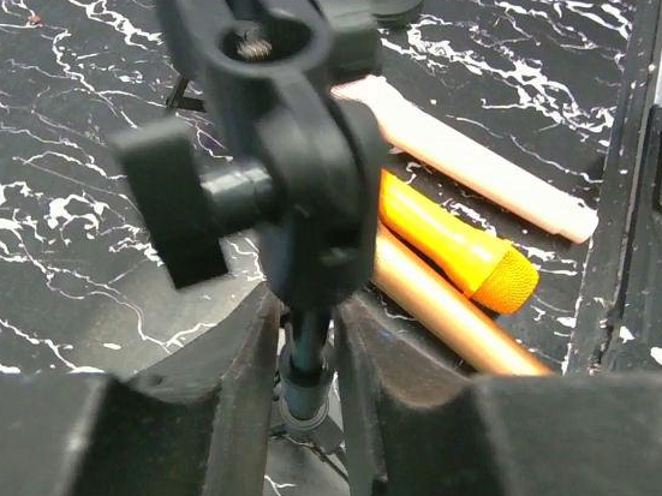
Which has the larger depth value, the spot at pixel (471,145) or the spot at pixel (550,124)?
The spot at pixel (550,124)
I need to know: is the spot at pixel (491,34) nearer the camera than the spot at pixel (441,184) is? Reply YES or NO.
NO
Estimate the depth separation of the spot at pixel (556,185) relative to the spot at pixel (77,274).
Approximately 9.0 cm
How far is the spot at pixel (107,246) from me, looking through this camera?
Approximately 33.5 cm
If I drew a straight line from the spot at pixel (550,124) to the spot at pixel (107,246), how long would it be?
Approximately 40.0 cm
